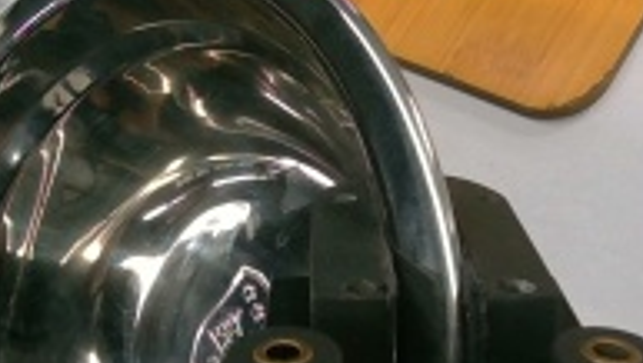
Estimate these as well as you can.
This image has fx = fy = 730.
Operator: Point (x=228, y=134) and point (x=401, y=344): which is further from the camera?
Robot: point (x=228, y=134)
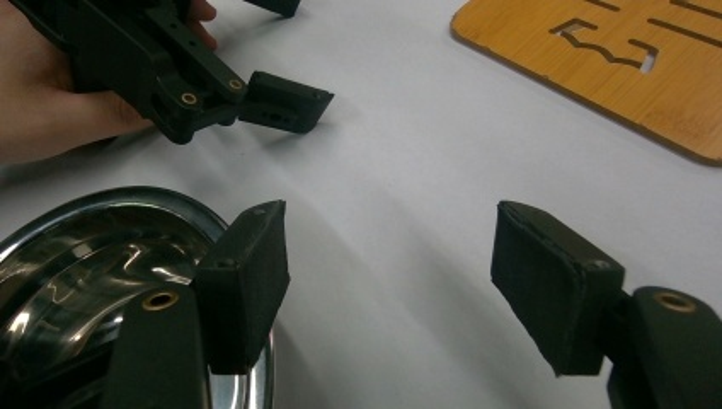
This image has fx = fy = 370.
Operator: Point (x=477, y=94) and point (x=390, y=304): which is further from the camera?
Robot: point (x=477, y=94)
